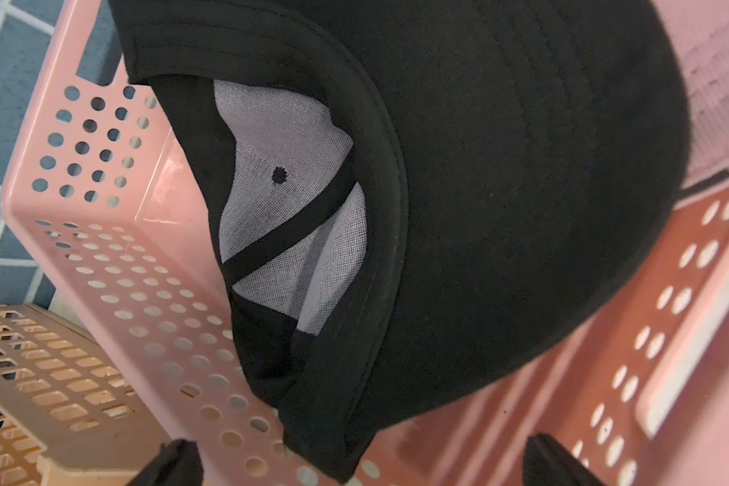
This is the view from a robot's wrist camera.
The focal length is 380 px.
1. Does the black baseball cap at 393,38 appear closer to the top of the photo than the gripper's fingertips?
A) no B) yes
B
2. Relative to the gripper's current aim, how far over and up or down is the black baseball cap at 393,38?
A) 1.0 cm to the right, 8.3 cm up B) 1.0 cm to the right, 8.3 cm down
A
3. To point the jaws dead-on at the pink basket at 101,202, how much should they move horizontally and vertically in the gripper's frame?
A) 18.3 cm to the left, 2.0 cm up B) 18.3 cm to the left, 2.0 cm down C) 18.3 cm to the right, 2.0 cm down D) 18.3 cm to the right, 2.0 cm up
B
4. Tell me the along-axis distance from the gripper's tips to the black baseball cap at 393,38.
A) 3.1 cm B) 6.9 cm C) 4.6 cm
B
